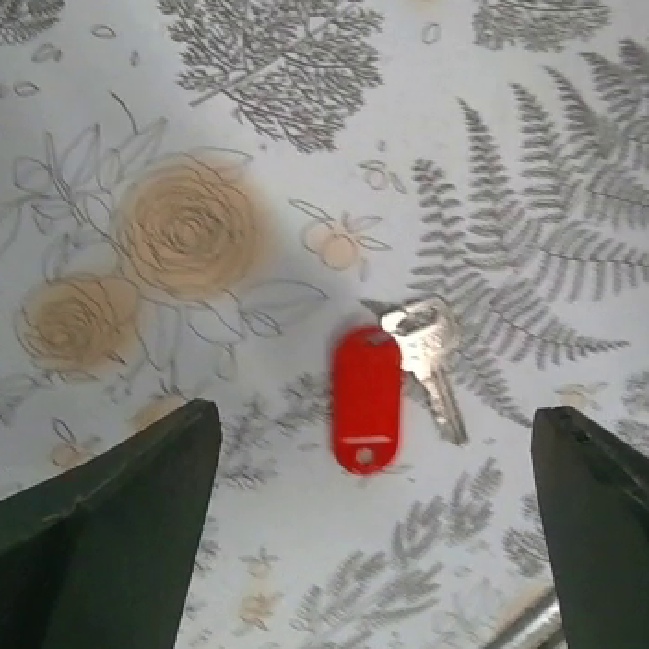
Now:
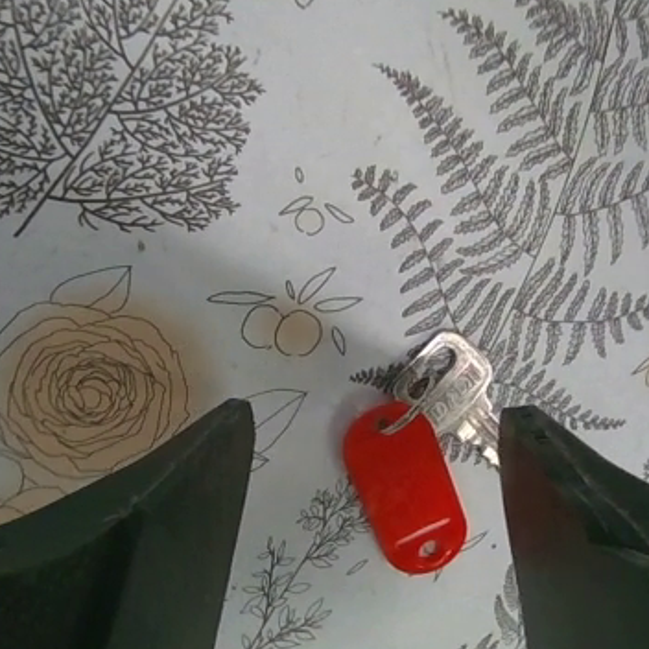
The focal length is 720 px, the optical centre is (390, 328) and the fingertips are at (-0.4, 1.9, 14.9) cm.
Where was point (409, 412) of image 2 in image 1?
[390, 344]
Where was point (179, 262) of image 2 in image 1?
[283, 168]
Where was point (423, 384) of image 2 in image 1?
[407, 327]
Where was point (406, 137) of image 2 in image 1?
[460, 152]
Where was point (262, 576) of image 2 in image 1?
[240, 420]
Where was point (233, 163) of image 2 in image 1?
[344, 120]
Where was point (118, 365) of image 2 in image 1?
[214, 219]
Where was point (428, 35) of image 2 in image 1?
[497, 94]
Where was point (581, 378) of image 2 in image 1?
[519, 378]
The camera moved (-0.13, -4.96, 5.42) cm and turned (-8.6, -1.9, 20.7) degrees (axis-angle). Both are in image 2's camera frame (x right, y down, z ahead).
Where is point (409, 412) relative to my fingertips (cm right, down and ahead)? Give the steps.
In image 1: (390, 344)
Lens distortion: small
Without the rotation = (390, 344) rotated by (8.6, 1.9, -20.7) degrees = (400, 232)
Parallax in y = 232 - 412 = -180 px
Pixels from centre = 232 - 328 = -96 px
Depth = (focal length · move down - pixels from centre · move ahead) / parallax = (720 · (-4.96) - (-96) · 5.42) / (-180) = (-3571.2 - (-520.32)) / (-180) = -3050.88 / (-180) = 16.9 cm
Right of the camera = (x - centre x) · depth / focal length = (409 - 390) · 16.9 / 720 = 0.4 cm
Down from the camera = (y - centre y) · depth / focal length = (412 - 328) · 16.9 / 720 = 2.0 cm
From the fingertips = (right, down, depth) - fingertips = (0.4, 2.0, 16.9) - (-0.4, 1.9, 14.9) = (0.8, 0.1, 2.0) cm
Would closing now pinch that exact spot? maybe
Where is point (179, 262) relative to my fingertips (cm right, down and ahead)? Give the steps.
In image 1: (283, 168)
Lens distortion: small
Without the rotation = (283, 168) rotated by (8.6, 1.9, -20.7) degrees = (232, 100)
Parallax in y = 100 - 262 = -162 px
Pixels from centre = 100 - 328 = -228 px
Depth = (focal length · move down - pixels from centre · move ahead) / parallax = (720 · (-4.96) - (-228) · 5.42) / (-162) = (-3571.2 - (-1235.76)) / (-162) = -2335.44 / (-162) = 14.4 cm
Right of the camera = (x - centre x) · depth / focal length = (179 - 390) · 14.4 / 720 = -4.2 cm
Down from the camera = (y - centre y) · depth / focal length = (262 - 328) · 14.4 / 720 = -1.3 cm
From the fingertips = (right, down, depth) - fingertips = (-4.2, -1.3, 14.4) - (-0.4, 1.9, 14.9) = (-3.8, -3.2, -0.5) cm
Would closing now pinch that exact spot? no
